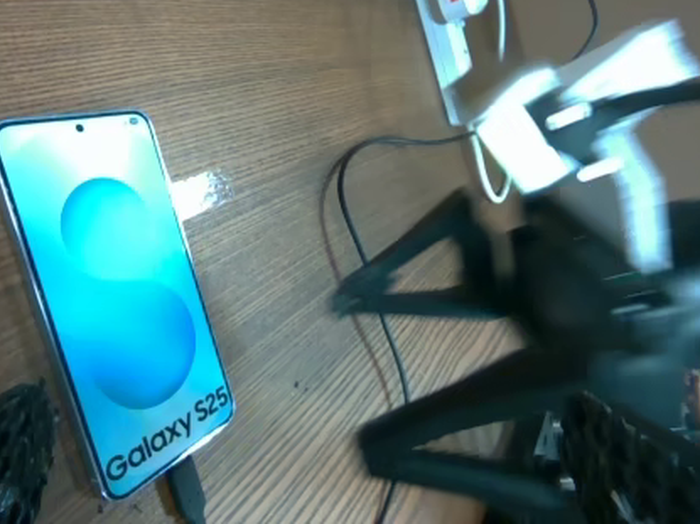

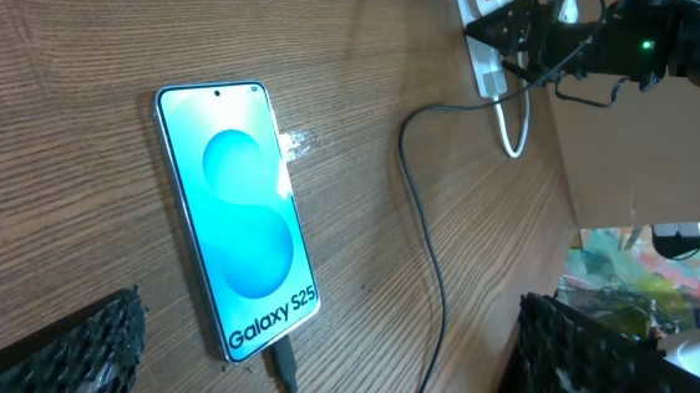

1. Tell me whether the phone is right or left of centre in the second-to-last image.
left
